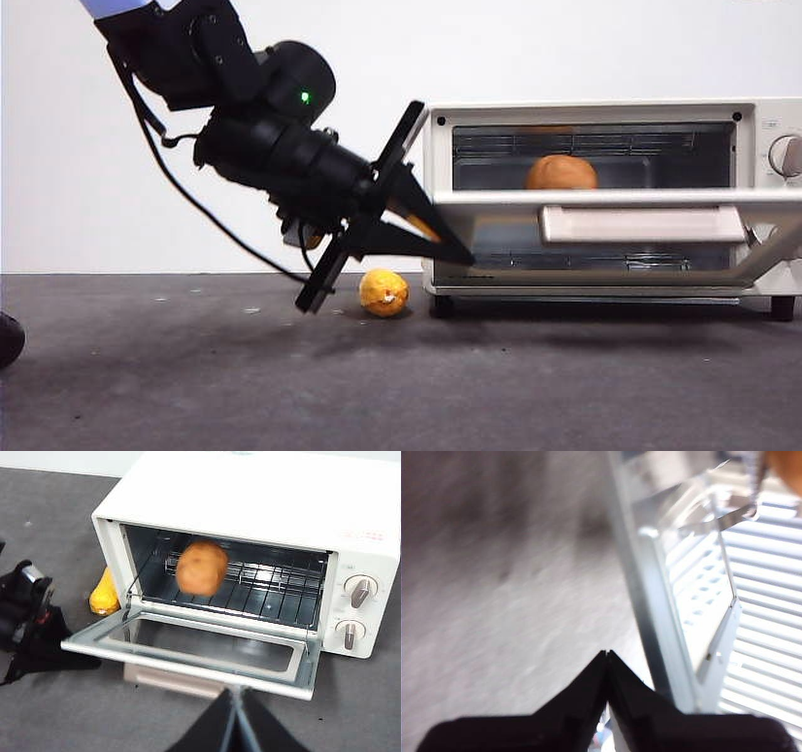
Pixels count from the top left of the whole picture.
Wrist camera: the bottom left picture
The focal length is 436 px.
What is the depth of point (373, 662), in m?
0.615
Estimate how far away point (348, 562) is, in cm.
47.6
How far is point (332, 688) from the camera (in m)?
0.586
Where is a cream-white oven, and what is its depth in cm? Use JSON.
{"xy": [260, 479], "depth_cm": 56.6}
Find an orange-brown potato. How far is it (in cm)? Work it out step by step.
Position in the image: (203, 568)
Edge pixels: (176, 562), (226, 574)
Size in the image = √((226 − 176)² + (574 − 562)²) = 51 px
Physical size ≈ 6.4 cm
Distance from the camera = focal length × physical size / size in the image = 436 × 6.4 / 51 = 54.7 cm
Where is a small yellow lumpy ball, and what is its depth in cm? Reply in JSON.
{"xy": [105, 592], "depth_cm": 65.9}
